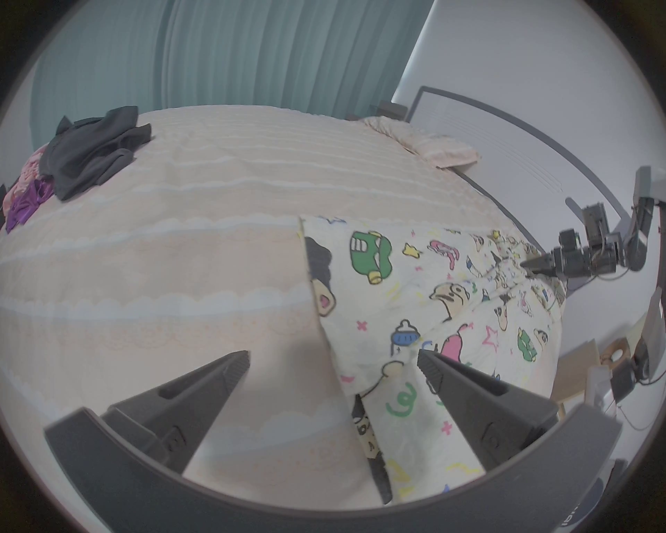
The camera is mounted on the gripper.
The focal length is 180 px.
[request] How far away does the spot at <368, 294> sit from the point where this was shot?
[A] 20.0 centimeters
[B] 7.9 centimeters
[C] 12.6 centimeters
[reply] C
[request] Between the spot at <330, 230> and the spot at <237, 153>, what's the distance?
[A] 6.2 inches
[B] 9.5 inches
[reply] B
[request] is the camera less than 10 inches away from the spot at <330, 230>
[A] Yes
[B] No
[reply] A
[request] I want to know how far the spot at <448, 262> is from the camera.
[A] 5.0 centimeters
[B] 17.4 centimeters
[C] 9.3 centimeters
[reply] B
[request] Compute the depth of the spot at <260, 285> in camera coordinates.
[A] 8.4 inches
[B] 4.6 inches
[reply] B
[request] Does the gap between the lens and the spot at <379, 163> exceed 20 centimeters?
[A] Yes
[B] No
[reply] A
